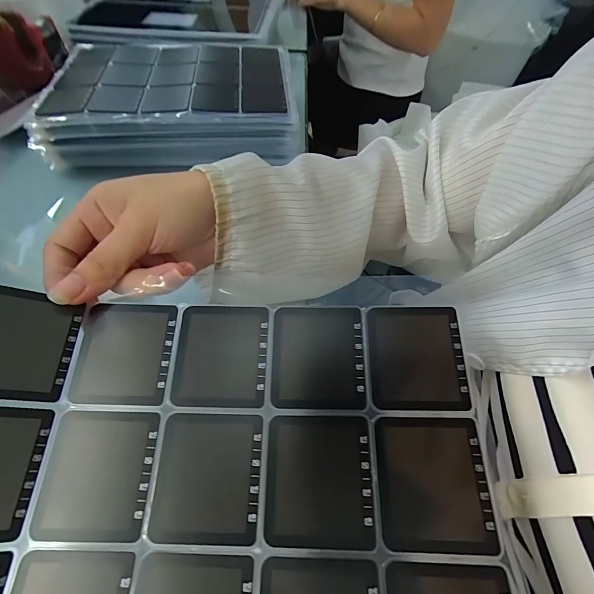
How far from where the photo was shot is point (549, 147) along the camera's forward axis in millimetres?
215

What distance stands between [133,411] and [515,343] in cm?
25.4

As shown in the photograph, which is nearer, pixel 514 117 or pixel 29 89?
pixel 514 117

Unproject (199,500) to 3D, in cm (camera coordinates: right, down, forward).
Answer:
(-4.6, 9.6, 16.2)

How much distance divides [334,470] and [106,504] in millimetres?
108

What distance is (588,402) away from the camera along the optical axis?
19.9 centimetres

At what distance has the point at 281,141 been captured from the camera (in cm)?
37.6

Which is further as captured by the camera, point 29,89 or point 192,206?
point 29,89

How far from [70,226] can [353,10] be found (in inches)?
40.56

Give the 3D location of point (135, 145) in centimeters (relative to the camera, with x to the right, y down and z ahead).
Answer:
(-17.3, -16.3, 36.8)

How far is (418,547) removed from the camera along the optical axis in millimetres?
150

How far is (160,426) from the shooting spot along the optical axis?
0.176m

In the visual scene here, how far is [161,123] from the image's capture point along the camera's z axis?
0.357 meters

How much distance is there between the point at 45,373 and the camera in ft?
0.589

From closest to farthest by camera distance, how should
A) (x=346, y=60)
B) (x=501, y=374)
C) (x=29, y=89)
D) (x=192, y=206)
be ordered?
(x=192, y=206)
(x=501, y=374)
(x=29, y=89)
(x=346, y=60)

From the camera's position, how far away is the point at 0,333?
0.175 m

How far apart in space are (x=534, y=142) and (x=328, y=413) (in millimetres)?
215

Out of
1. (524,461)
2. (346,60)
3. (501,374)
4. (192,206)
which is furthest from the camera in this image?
(346,60)

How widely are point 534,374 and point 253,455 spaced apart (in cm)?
19.1

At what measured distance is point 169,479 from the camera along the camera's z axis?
0.545 feet

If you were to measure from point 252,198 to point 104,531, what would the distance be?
0.189 meters

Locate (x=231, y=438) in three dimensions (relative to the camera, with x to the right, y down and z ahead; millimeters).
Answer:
(-33, 72, 173)

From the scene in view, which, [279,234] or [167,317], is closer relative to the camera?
[167,317]
